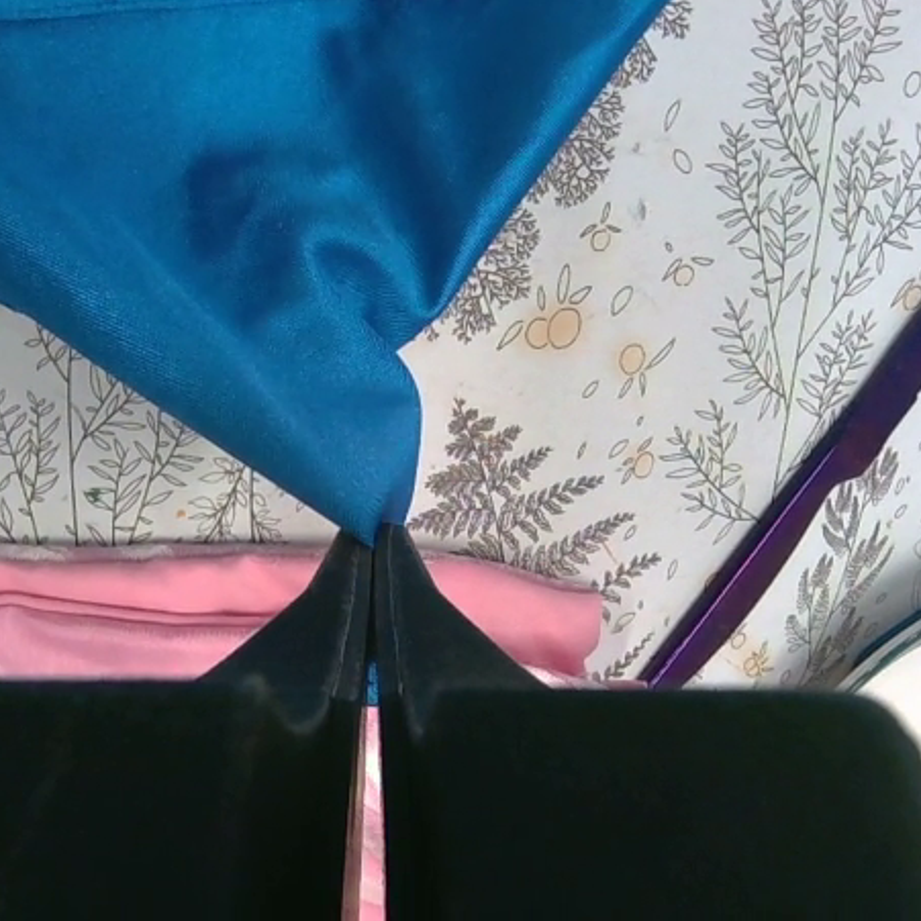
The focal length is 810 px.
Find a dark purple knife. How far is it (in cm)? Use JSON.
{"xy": [860, 431], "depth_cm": 25.1}
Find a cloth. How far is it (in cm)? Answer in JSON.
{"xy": [233, 184], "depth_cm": 17.9}
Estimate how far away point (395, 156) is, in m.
0.183
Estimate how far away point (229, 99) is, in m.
0.176
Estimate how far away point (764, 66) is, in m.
0.206
